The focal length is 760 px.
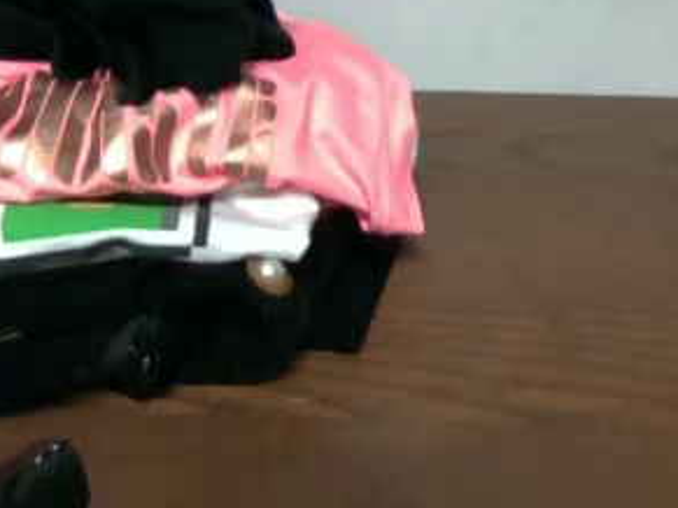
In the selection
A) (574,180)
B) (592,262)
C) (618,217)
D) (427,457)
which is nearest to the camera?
(427,457)

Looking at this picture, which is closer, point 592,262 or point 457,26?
point 592,262

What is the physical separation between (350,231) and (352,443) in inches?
4.38

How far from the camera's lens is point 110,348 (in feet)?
1.069

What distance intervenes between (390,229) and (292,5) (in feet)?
0.922

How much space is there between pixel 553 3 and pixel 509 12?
3.4 centimetres

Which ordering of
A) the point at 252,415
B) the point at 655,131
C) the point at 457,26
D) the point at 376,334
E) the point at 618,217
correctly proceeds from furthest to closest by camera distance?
the point at 457,26, the point at 655,131, the point at 618,217, the point at 376,334, the point at 252,415

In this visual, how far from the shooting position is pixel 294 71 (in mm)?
366

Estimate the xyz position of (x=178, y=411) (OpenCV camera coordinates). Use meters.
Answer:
(-0.067, 0.066, 0.338)

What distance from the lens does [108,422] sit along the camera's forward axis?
1.102 feet

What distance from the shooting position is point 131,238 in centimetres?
31.3

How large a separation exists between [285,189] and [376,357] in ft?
0.291

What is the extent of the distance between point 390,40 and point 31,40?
12.25 inches

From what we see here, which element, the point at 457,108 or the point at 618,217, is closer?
the point at 618,217

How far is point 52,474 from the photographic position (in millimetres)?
95

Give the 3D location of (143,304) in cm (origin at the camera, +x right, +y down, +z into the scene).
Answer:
(-7.9, 2.0, 32.4)

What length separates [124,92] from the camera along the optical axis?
331 millimetres

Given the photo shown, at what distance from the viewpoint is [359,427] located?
325 millimetres

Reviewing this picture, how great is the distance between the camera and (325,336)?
363 millimetres

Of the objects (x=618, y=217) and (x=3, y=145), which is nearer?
(x=3, y=145)

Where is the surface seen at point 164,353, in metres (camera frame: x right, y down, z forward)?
(-0.072, 0.041, 0.333)

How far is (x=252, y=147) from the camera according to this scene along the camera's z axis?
0.335 metres

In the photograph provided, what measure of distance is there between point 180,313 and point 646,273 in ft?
0.800
